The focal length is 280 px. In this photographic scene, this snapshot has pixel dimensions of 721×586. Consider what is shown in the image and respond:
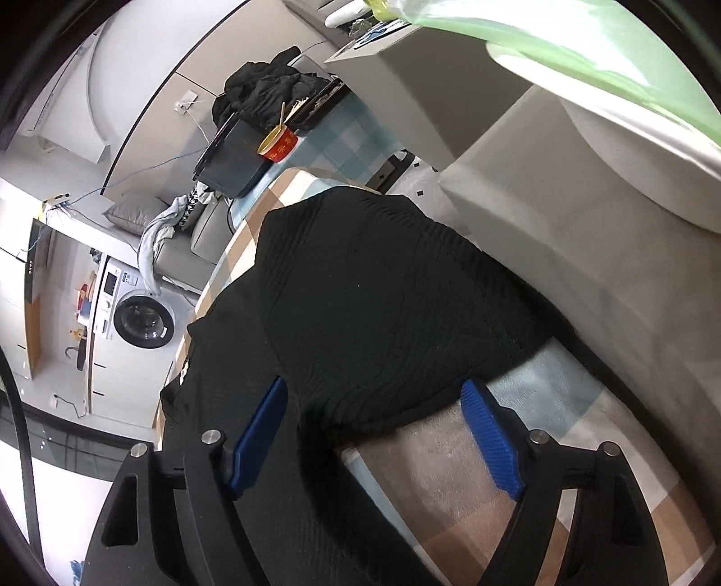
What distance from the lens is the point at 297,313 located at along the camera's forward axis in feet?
0.55

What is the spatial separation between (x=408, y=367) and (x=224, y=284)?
0.30 m

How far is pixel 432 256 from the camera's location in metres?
0.14

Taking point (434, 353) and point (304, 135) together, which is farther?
point (304, 135)

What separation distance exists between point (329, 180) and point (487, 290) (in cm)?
20.5

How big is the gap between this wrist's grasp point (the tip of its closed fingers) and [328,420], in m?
0.03

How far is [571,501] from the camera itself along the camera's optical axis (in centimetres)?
6.2

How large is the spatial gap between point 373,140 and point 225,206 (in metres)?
0.86

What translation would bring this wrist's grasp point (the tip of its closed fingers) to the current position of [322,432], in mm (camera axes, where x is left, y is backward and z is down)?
(27, -3, 28)

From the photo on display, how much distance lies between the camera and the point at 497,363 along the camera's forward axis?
10.3cm

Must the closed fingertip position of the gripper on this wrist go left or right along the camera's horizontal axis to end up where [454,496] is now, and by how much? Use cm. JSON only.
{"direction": "right", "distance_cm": 3.3}

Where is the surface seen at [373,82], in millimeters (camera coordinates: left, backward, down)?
(-3, -345, -379)

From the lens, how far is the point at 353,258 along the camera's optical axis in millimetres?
163

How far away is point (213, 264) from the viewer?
4.259ft

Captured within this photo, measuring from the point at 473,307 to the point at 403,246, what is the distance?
54 millimetres

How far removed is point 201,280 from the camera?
4.300 feet

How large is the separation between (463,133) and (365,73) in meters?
0.19

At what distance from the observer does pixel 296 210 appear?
0.656 ft

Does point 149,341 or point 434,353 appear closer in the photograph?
point 434,353

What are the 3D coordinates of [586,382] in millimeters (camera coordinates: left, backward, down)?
(-80, -77, 27)

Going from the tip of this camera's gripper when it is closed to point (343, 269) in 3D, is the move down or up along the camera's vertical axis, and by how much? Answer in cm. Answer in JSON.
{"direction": "up", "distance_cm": 6.0}

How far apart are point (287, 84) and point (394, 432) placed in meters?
1.12

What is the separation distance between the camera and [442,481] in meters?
0.10

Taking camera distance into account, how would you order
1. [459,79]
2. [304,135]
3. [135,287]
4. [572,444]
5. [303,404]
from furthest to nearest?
[135,287]
[304,135]
[459,79]
[303,404]
[572,444]

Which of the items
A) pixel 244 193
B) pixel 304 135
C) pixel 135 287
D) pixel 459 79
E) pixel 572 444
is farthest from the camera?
pixel 135 287

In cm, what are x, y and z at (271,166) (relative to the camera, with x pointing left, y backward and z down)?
(28.4, -66.9, -40.3)

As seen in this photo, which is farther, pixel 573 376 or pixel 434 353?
pixel 434 353
